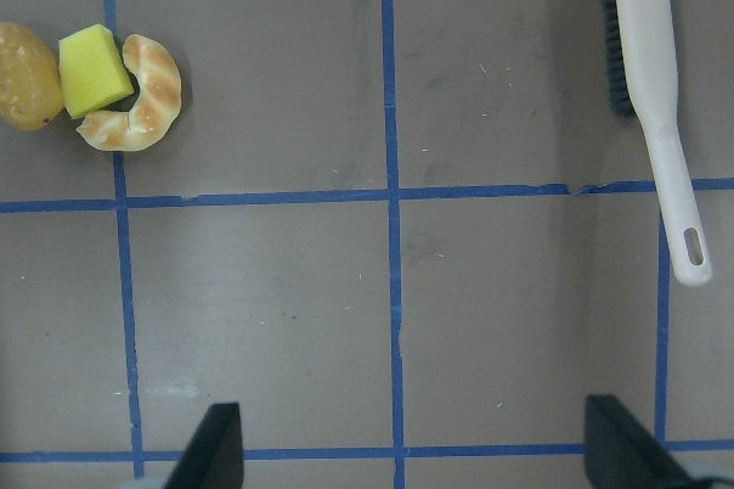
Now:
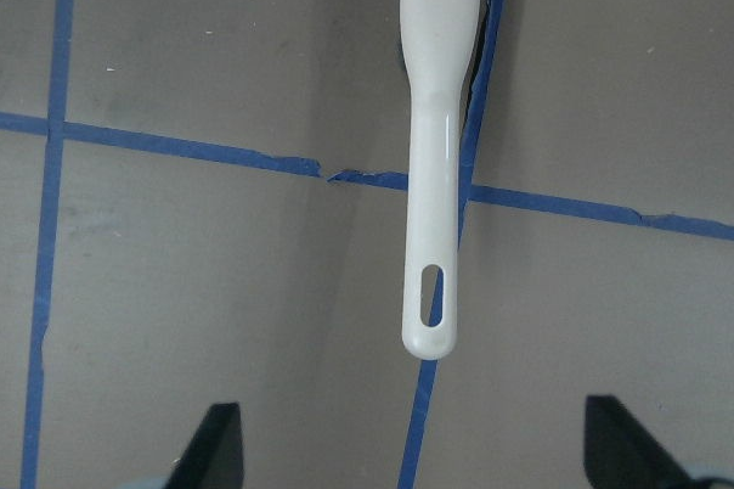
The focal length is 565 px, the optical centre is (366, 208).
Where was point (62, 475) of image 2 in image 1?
[420, 430]
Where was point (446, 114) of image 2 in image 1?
[673, 138]
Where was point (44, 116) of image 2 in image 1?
[385, 187]
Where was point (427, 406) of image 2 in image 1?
[666, 338]
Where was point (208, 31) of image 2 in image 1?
[484, 114]
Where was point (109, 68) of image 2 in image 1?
[424, 149]
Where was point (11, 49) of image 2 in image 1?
[360, 149]
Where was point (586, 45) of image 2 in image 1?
[732, 75]
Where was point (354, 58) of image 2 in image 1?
[580, 113]
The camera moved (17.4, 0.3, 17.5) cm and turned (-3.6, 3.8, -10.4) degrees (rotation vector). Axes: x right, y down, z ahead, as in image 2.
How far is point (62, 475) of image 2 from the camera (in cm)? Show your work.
Match in image 1: (420, 430)
Lens distortion: small
Without the rotation = (420, 430) rotated by (3.6, -3.8, 10.4) degrees = (345, 392)
Parallax in x = 345 - 62 = 283 px
Pixels from centre = 345 - 366 = -21 px
Depth = (focal length · move right - pixels from centre · move ahead) / parallax = (565 · 17.4 - (-21) · 17.5) / 283 = (9831 - (-367.5)) / 283 = 10198.5 / 283 = 36.0 cm
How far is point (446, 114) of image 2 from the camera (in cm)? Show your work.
Match in image 1: (673, 138)
Lens distortion: small
Without the rotation = (673, 138) rotated by (3.6, -3.8, 10.4) degrees = (638, 157)
Parallax in x = 638 - 446 = 192 px
Pixels from centre = 638 - 366 = 272 px
Depth = (focal length · move right - pixels from centre · move ahead) / parallax = (565 · 17.4 - 272 · 17.5) / 192 = (9831 - 4760) / 192 = 5071 / 192 = 26.4 cm
